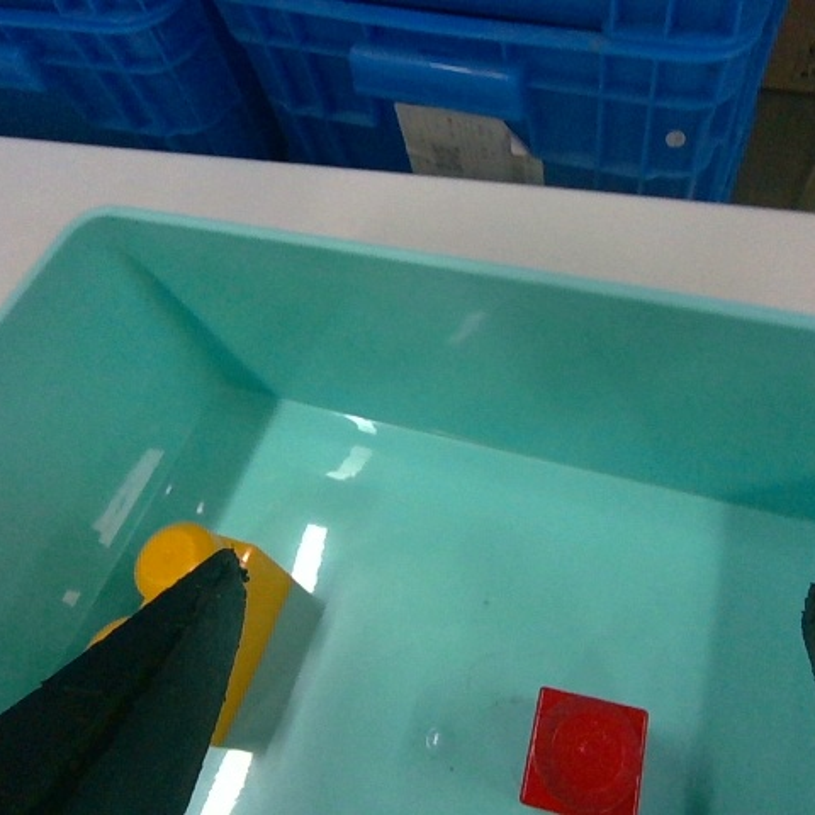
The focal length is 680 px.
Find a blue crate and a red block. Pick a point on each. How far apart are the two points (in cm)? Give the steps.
Blue crate: pixel (133, 77), depth ≈ 42.9 cm
Red block: pixel (584, 756), depth ≈ 17.0 cm
Offset in the image plane ≈ 38.7 cm
Depth offset = 42.9 − 17.0 = 25.9 cm
Total distance = √(offset in the image plane² + depth offset²) = √(38.7² + 25.9²) = 46.6 cm
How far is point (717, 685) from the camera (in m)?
0.225
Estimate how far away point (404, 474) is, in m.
0.278
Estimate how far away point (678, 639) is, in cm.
23.4
